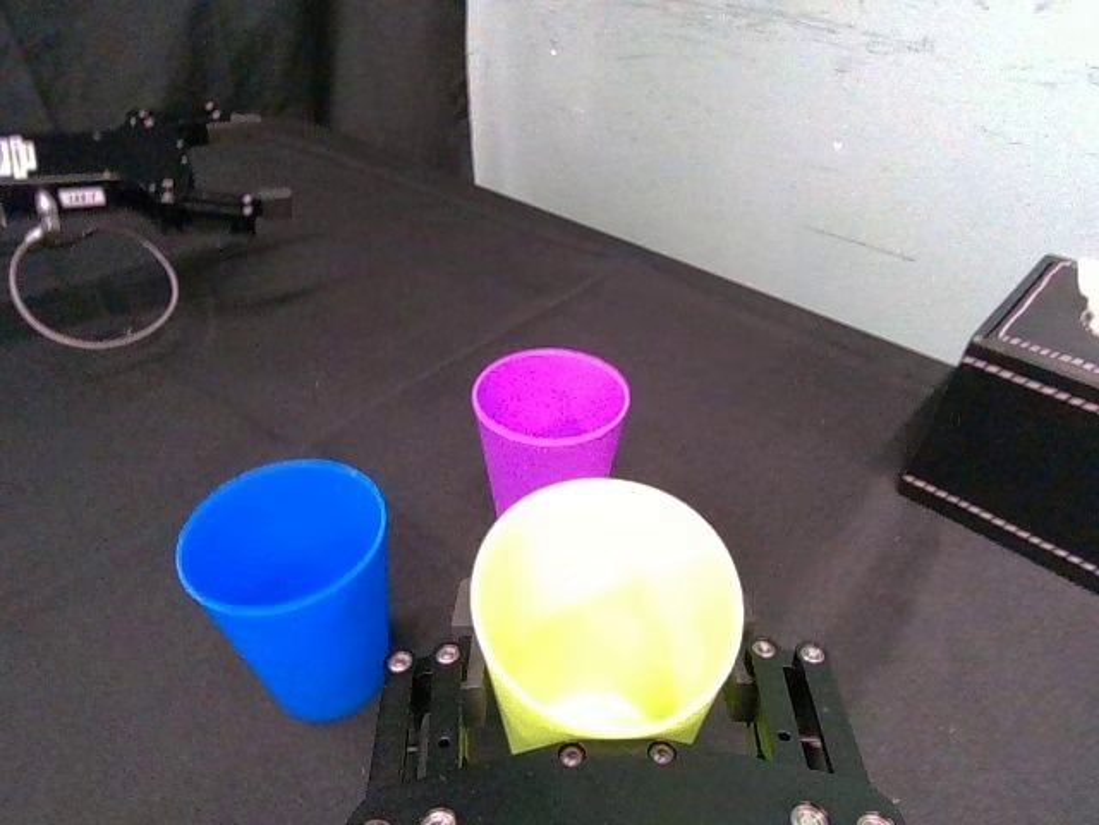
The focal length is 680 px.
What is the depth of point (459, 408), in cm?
40.0
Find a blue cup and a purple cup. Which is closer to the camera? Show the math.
Blue cup: pixel (280, 554), depth ~ 25.7 cm
Purple cup: pixel (552, 408), depth ~ 31.8 cm
Compare the depths: 25.7 < 31.8
Closer to the camera: blue cup
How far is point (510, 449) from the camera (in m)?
0.26
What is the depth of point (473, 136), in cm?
106.4
